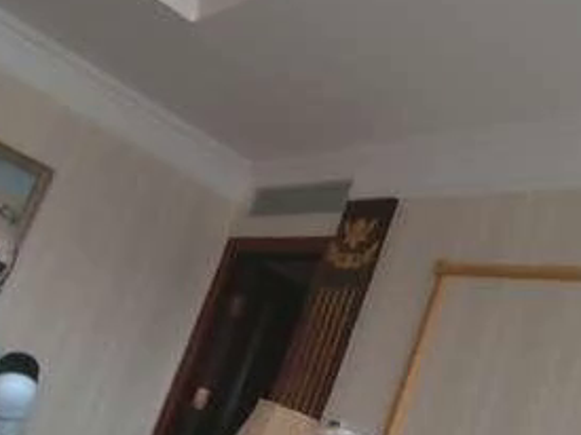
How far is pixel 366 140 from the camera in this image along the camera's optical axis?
3558mm

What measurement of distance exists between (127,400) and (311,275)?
1.061 m

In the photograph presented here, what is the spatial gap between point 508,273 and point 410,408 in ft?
1.818

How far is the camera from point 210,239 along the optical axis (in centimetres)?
419.4

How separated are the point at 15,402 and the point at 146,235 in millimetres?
2157

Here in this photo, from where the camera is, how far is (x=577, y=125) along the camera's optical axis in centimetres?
277.8

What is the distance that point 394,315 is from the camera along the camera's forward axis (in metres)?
3.052

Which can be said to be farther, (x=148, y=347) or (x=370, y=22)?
(x=148, y=347)

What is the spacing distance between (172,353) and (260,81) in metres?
1.472

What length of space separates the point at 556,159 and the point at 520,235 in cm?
27.9

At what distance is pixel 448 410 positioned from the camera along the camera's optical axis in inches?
104.41

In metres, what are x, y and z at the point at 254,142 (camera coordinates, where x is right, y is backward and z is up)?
(-0.172, -4.051, 0.353)

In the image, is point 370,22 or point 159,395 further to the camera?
point 159,395

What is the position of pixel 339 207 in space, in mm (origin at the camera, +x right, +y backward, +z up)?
(210, -3622, 35)

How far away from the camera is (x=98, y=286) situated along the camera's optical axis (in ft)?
12.594

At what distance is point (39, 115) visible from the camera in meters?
3.712

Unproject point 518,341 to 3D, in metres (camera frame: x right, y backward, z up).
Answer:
(0.708, -2.571, -0.386)

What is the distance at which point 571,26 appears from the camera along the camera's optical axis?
232.0 centimetres

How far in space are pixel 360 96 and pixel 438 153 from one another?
385 millimetres

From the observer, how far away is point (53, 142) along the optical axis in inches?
147.47
